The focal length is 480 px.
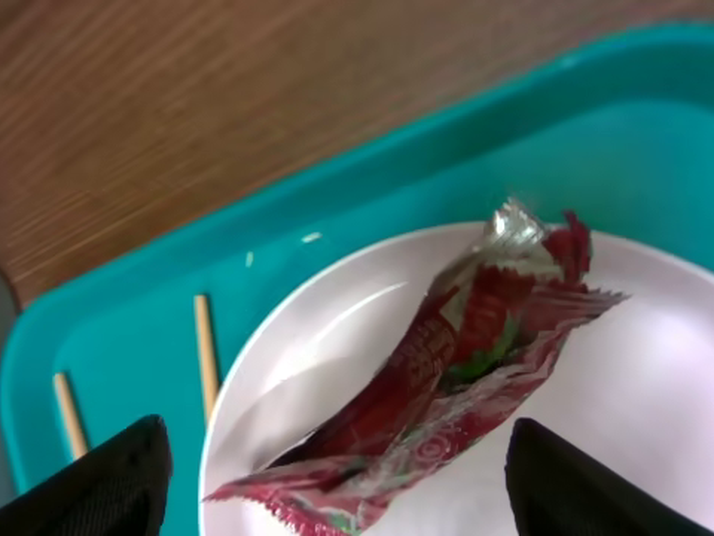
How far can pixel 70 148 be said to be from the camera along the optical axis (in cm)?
20.5

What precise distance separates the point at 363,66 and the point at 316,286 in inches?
3.07

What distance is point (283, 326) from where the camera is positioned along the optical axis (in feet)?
0.496

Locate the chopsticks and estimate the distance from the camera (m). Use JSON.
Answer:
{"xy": [210, 358], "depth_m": 0.179}

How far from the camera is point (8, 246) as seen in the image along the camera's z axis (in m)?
0.217

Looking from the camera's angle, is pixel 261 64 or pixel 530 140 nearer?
pixel 530 140

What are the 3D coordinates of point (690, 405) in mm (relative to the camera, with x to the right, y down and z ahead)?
(88, 36, 131)

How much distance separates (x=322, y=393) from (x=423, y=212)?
0.068 m

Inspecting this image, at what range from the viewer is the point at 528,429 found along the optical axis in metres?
0.088

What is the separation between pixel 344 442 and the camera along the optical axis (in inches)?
4.98

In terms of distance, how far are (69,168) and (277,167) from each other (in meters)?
0.102

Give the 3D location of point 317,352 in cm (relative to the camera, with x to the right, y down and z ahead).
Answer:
(-1.3, 2.7, 15.6)

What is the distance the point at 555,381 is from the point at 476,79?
0.095 m

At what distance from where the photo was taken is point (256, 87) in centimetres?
17.7

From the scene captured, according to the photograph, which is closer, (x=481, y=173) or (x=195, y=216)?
(x=481, y=173)

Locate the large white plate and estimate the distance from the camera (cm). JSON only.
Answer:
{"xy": [698, 417], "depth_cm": 13.0}

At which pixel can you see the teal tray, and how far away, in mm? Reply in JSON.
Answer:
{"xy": [264, 265], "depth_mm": 174}

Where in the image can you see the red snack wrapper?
[460, 374]

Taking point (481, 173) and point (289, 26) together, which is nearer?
point (481, 173)

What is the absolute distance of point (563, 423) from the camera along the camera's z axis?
14.3 cm

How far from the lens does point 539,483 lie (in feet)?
0.267
